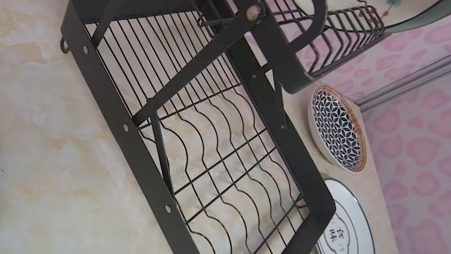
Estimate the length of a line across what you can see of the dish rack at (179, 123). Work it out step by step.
True size ≈ 29.9 cm
Opposite edges: (124, 154), (382, 25)
Size in the image = √((382 - 124)² + (154 - 25)²) = 288 px
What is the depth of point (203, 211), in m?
0.401
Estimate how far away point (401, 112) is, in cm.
80.1
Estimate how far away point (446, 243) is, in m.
0.661
